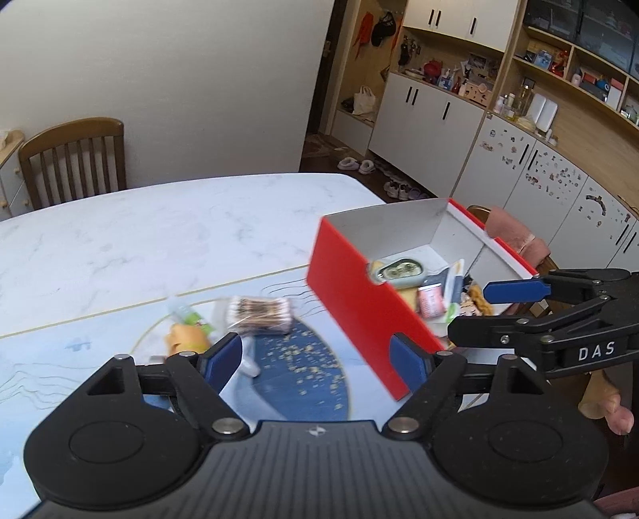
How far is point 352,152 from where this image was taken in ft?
9.245

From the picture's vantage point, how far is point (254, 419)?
0.264 metres

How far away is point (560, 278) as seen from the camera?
17.7 cm

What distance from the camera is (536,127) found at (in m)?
1.502

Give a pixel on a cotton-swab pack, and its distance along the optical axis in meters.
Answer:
(259,315), 0.332 meters

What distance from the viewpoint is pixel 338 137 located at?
3017mm

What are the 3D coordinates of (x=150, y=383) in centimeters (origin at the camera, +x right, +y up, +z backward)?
(-5.2, -3.6, -7.8)

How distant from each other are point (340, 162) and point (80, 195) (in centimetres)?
217.6

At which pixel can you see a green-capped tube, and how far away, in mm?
(187, 315), 319 mm

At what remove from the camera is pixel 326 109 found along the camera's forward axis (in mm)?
2967

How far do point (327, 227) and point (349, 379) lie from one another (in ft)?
0.575

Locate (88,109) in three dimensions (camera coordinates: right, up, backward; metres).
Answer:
(-0.849, 0.583, -0.755)

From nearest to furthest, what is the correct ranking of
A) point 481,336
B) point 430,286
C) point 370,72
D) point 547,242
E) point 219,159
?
point 481,336 < point 430,286 < point 219,159 < point 547,242 < point 370,72

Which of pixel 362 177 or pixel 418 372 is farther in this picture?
pixel 362 177

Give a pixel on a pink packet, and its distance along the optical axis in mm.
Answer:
(429, 302), 359 mm

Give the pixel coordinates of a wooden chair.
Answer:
(72, 159)

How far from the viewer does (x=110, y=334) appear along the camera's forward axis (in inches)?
11.35

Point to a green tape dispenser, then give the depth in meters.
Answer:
[401,269], 0.402 meters

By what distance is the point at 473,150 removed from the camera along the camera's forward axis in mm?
1786

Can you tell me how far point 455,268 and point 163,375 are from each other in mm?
399

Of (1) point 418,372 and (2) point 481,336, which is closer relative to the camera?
(1) point 418,372

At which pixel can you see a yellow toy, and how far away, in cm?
(186, 339), 26.4 cm

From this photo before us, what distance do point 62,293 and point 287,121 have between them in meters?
1.240
